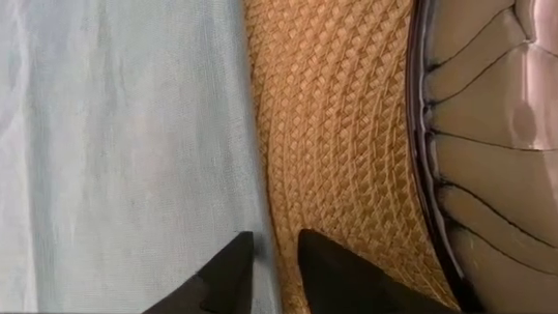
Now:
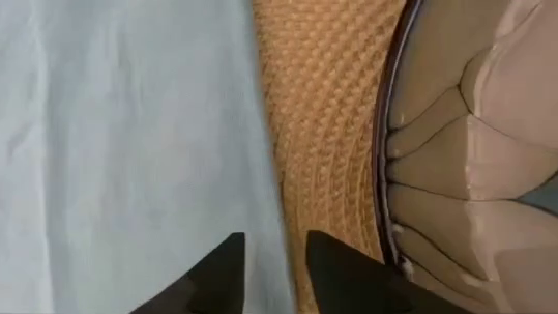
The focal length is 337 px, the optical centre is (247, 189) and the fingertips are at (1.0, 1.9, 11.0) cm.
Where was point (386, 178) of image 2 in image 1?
[427, 127]
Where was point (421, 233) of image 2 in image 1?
[475, 195]
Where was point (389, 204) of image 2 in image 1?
[431, 160]
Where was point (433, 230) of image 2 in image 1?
[490, 190]
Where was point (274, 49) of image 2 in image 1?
out of view
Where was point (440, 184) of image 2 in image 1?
[492, 133]
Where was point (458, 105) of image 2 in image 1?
[512, 30]
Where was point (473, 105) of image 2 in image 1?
[532, 28]
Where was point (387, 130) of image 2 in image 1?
[425, 66]
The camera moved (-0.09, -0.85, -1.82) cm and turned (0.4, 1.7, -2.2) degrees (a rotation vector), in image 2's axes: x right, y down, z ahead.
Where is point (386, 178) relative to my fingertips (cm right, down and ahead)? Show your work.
Same point in image 1: (427, 127)
Lens distortion: small
Without the rotation = (427, 127) rotated by (-0.4, -1.7, 2.2) degrees = (416, 137)
Shift in y = 137 - 178 = -41 px
Pixels from centre = 137 - 189 = -52 px
Depth = (focal length × move down - pixels from centre × move ahead) / shift = (337 × (-0.85) - (-52) × (-1.82)) / (-41) = (-286.45 - 94.64) / (-41) = -381.09 / (-41) = 9.3 cm
Right of the camera = (x - centre x) × depth / focal length = (386 - 247) × 9.3 / 337 = 3.8 cm
Down from the camera = (y - centre y) × depth / focal length = (178 - 189) × 9.3 / 337 = -0.3 cm
From the fingertips = (right, down, depth) - fingertips = (3.8, -0.3, 9.3) - (1.0, 1.9, 11.0) = (2.8, -2.2, -1.7) cm
Would closing now pinch that exact spot? no
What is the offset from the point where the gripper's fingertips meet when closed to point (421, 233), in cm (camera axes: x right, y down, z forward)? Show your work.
Same point in image 1: (475, 195)
Lens distortion: small
Without the rotation = (475, 195) rotated by (-0.4, -1.7, 2.2) degrees = (460, 206)
Shift in x = 460 - 421 = 39 px
Pixels from centre = 460 - 247 = 213 px
Depth = (focal length × move right - pixels from centre × move ahead) / shift = (337 × (-0.09) - 213 × (-1.82)) / 39 = (-30.33 - (-387.66)) / 39 = 357.33 / 39 = 9.2 cm
Right of the camera = (x - centre x) × depth / focal length = (421 - 247) × 9.2 / 337 = 4.8 cm
Down from the camera = (y - centre y) × depth / focal length = (233 - 189) × 9.2 / 337 = 1.2 cm
From the fingertips = (right, down, depth) - fingertips = (4.8, 1.2, 9.2) - (1.0, 1.9, 11.0) = (3.8, -0.7, -1.8) cm
Would closing now pinch that exact spot? maybe
